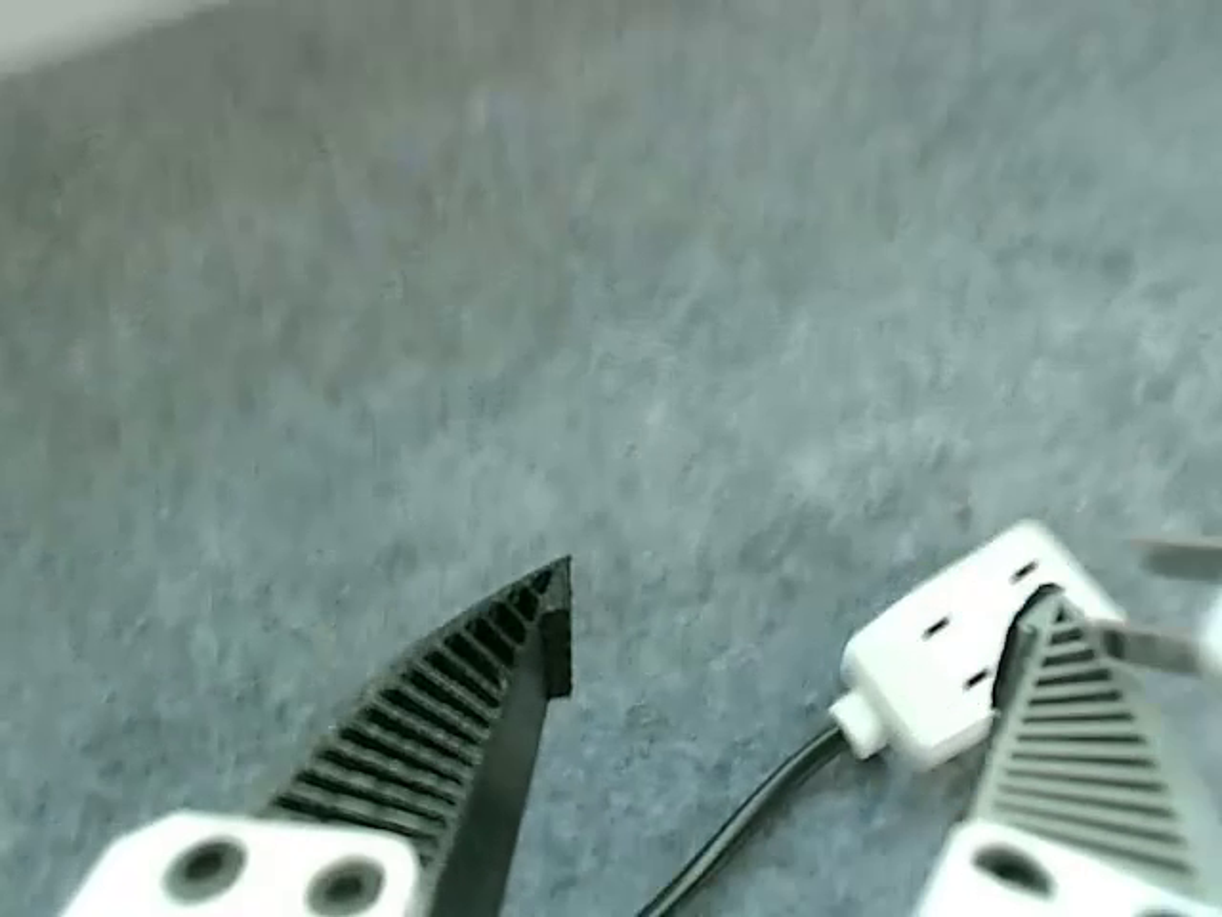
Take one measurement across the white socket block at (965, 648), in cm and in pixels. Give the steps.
Actual size ≈ 5.9 cm
Endpoints: (848, 742), (1076, 560)
Size in pixels = √((1076 - 848)² + (742 - 560)²) = 292 px
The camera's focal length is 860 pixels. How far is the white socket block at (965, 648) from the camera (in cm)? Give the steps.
Depth = focal length × actual size / size in pixels = 860 × 5.9 / 292 = 17.4 cm
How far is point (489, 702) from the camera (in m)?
0.10
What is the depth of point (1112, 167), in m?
0.24
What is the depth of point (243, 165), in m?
0.30
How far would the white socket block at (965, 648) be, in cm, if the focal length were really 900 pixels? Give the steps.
Depth = focal length × actual size / size in pixels = 900 × 5.9 / 292 = 18.2 cm
